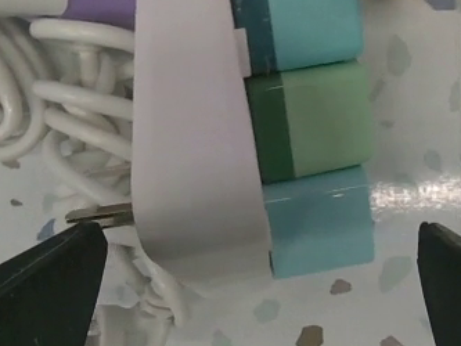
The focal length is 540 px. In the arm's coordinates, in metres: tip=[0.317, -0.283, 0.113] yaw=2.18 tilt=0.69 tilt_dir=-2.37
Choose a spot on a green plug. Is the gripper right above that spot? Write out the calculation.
Green plug: pixel (314, 118)
Spot straight below the gripper: (258, 236)
Gap right in the picture ~ 0.011 m
Gap up in the picture ~ 0.026 m
Picture right, in the arm's axes = (cos(yaw), sin(yaw)) = (cos(2.18), sin(2.18)) = (-0.572, 0.820)
Picture up, in the arm's axes = (-sin(yaw), cos(yaw)) = (-0.820, -0.572)
Move = gap right * picture right + gap up * picture up = 0.011 * (-0.572, 0.820) + 0.026 * (-0.820, -0.572) = (-0.028, -0.006) m
Goal = tip + move = (0.317, -0.283) + (-0.028, -0.006) = (0.289, -0.289) m
Length of the move = sqrt((-0.028)**2 + (-0.006)**2) = 0.029 m
Lined up (within 0.02 m)? 0.029 >= 0.02, so no
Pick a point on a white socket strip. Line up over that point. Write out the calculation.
White socket strip: pixel (190, 108)
Spot straight below the gripper: (258, 236)
Gap right in the picture ~ -0.017 m
Gap up in the picture ~ 0.035 m
Picture right, in the arm's axes = (cos(yaw), sin(yaw)) = (cos(2.18), sin(2.18)) = (-0.572, 0.820)
Picture up, in the arm's axes = (-sin(yaw), cos(yaw)) = (-0.820, -0.572)
Move = gap right * picture right + gap up * picture up = -0.017 * (-0.572, 0.820) + 0.035 * (-0.820, -0.572) = (-0.019, -0.034) m
Goal = tip + move = (0.317, -0.283) + (-0.019, -0.034) = (0.298, -0.317) m
Length of the move = sqrt((-0.019)**2 + (-0.034)**2) = 0.039 m
Lined up already (within 0.02 m)? 0.039 >= 0.02, so no
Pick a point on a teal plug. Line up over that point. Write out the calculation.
Teal plug: pixel (301, 4)
Spot straight below the gripper: (258, 236)
Gap right in the picture ~ 0.006 m
Gap up in the picture ~ 0.066 m
Picture right, in the arm's axes = (cos(yaw), sin(yaw)) = (cos(2.18), sin(2.18)) = (-0.572, 0.820)
Picture up, in the arm's axes = (-sin(yaw), cos(yaw)) = (-0.820, -0.572)
Move = gap right * picture right + gap up * picture up = 0.006 * (-0.572, 0.820) + 0.066 * (-0.820, -0.572) = (-0.058, -0.033) m
Goal = tip + move = (0.317, -0.283) + (-0.058, -0.033) = (0.259, -0.316) m
Length of the move = sqrt((-0.058)**2 + (-0.033)**2) = 0.067 m
Lined up already (within 0.02 m)? 0.067 >= 0.02, so no
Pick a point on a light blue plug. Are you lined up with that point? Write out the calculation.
Light blue plug: pixel (321, 226)
Spot straight below the gripper: (258, 236)
Gap right in the picture ~ 0.014 m
Gap up in the picture ~ -0.016 m
Picture right, in the arm's axes = (cos(yaw), sin(yaw)) = (cos(2.18), sin(2.18)) = (-0.572, 0.820)
Picture up, in the arm's axes = (-sin(yaw), cos(yaw)) = (-0.820, -0.572)
Move = gap right * picture right + gap up * picture up = 0.014 * (-0.572, 0.820) + (-0.016) * (-0.820, -0.572) = (0.005, 0.021) m
Goal = tip + move = (0.317, -0.283) + (0.005, 0.021) = (0.322, -0.262) m
Length of the move = sqrt(0.005**2 + 0.021**2) = 0.022 m
Lined up (within 0.02 m)? 0.022 >= 0.02, so no
